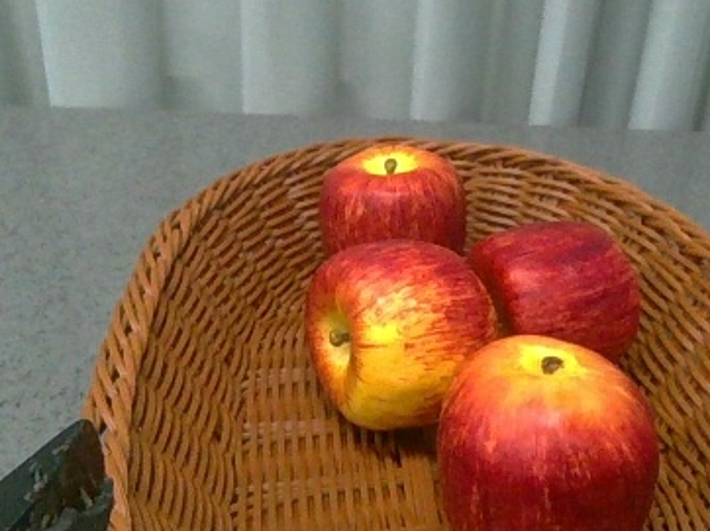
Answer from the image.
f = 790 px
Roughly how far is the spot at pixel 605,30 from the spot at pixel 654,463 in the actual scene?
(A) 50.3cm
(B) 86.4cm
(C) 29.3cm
(A)
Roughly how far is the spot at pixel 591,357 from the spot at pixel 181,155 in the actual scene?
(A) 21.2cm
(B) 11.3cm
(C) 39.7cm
(C)
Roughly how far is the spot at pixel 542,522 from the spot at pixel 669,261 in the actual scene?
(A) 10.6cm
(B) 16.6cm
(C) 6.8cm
(B)
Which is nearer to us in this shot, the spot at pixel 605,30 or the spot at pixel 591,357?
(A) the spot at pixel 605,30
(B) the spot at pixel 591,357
(B)
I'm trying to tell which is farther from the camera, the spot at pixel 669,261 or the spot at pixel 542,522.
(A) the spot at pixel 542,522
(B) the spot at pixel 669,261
(B)
